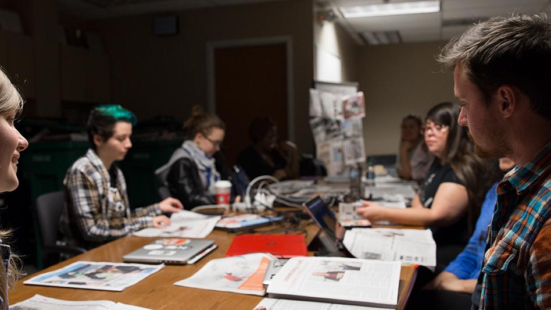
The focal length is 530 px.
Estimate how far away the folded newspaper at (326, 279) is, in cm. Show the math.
Opposite edges: (273, 276), (399, 288)
True size ≈ 33.5 cm
Apparent size = √((399 − 273)² + (288 − 276)²) = 127 px
Depth = focal length × true size ÷ apparent size = 530 × 33.5 ÷ 127 = 139.8 cm
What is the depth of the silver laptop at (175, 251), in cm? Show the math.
Opposite edges: (122, 258), (216, 245)
True size ≈ 33.0 cm
Apparent size = √((216 − 122)² + (258 − 245)²) = 95 px
Depth = focal length × true size ÷ apparent size = 530 × 33.0 ÷ 95 = 184.1 cm
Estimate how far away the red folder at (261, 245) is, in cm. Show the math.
Opposite edges: (228, 246), (307, 246)
True size ≈ 28.9 cm
Apparent size = 307 − 228 = 79 px
Depth = focal length × true size ÷ apparent size = 530 × 28.9 ÷ 79 = 193.9 cm
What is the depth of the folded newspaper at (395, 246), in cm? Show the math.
Opposite edges: (343, 236), (436, 250)
True size ≈ 34.7 cm
Apparent size = √((436 − 343)² + (250 − 236)²) = 94 px
Depth = focal length × true size ÷ apparent size = 530 × 34.7 ÷ 94 = 195.6 cm
